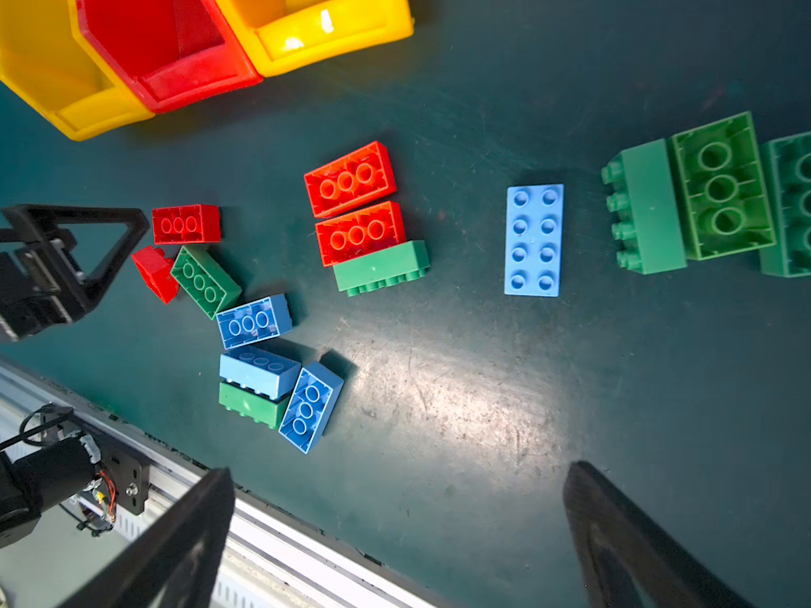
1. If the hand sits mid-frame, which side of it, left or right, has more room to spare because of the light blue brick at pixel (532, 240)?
Left
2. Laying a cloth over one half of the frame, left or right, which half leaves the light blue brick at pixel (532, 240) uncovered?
Left
